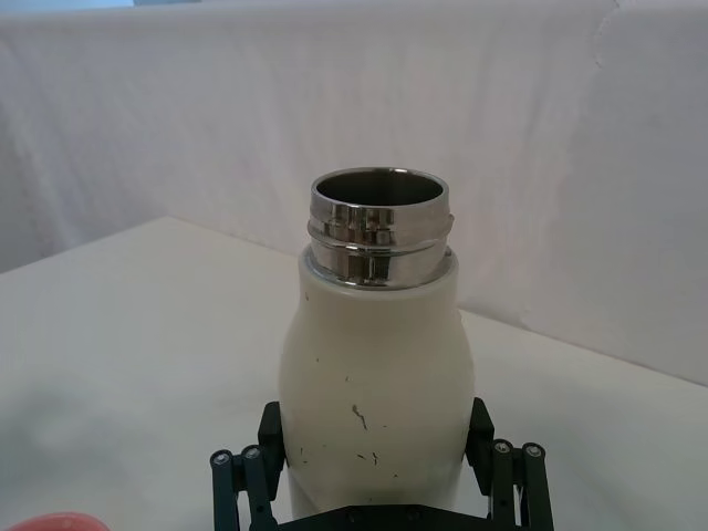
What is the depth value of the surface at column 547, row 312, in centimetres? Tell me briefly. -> 42.4 cm or so.
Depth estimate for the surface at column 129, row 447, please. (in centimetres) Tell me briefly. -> Around 31.7 cm.
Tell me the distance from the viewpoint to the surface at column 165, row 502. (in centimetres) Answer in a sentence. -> It's 27.9 cm away.
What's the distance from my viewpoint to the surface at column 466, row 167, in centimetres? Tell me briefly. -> 40.0 cm from the camera.
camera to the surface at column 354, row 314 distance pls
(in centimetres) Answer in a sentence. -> The depth is 11.8 cm.
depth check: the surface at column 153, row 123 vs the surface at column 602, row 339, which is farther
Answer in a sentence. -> The surface at column 153, row 123 is further away.
